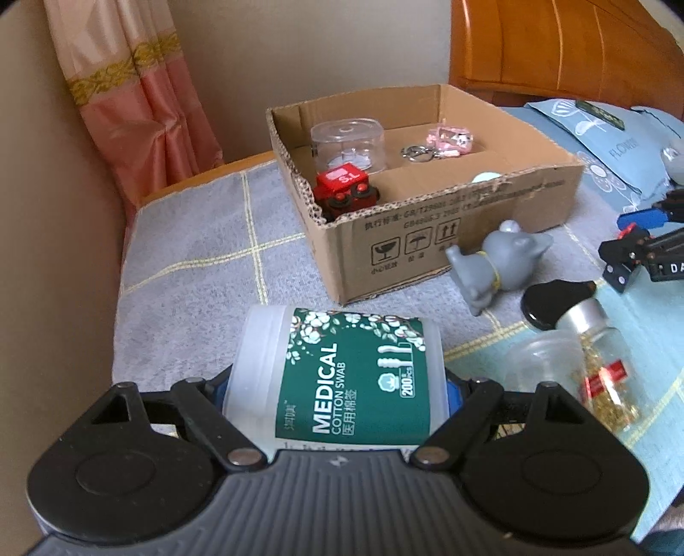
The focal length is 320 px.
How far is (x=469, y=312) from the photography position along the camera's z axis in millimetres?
218

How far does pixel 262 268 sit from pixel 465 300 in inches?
6.45

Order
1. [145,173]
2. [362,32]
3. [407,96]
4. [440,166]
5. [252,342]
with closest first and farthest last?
[252,342] < [440,166] < [407,96] < [145,173] < [362,32]

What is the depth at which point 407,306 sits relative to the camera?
0.227 meters

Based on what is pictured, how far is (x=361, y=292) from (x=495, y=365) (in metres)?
0.107

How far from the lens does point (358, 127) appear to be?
0.991 ft

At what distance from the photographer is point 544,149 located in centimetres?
25.0

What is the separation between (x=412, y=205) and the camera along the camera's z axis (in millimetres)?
179

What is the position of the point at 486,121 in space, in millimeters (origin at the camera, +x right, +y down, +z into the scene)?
(179, -200, 317)

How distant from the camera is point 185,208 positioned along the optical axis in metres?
0.328

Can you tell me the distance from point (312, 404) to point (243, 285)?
170mm

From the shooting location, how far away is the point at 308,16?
61.6 centimetres

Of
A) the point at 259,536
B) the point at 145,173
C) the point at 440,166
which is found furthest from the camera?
the point at 145,173

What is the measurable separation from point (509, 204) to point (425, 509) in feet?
0.738

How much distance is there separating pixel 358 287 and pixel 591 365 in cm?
16.7

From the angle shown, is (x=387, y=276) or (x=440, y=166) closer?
(x=387, y=276)

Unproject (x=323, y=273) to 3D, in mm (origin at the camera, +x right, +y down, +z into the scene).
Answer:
(-10, -10, 221)

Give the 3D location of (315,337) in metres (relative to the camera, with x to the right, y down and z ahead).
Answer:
(-0.008, 0.019, 0.118)

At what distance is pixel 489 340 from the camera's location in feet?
0.667

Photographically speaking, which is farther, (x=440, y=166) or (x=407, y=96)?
(x=407, y=96)

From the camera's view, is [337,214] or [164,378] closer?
[164,378]

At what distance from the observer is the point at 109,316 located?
0.487 meters

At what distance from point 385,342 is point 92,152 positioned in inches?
27.17
